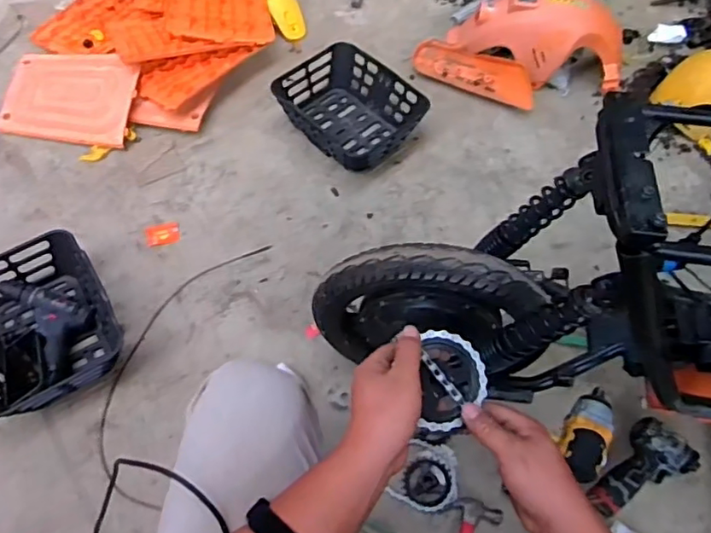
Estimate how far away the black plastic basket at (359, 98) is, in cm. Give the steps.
Edges: (297, 65), (401, 146)
Physical size ≈ 33.0 cm
Size in pixels = √((401 - 297)² + (146 - 65)²) = 132 px
Focal length ≈ 560 px
Depth = focal length × physical size / size in pixels = 560 × 33.0 / 132 = 140.0 cm
